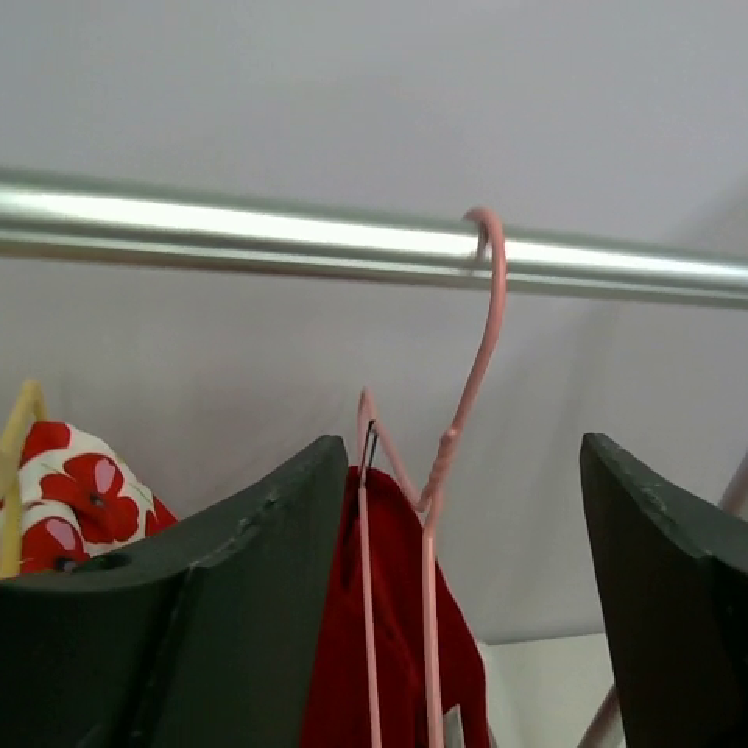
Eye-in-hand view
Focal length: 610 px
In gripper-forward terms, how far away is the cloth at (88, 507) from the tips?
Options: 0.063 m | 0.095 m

0.063 m

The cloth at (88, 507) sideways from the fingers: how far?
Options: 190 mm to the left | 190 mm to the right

190 mm to the left

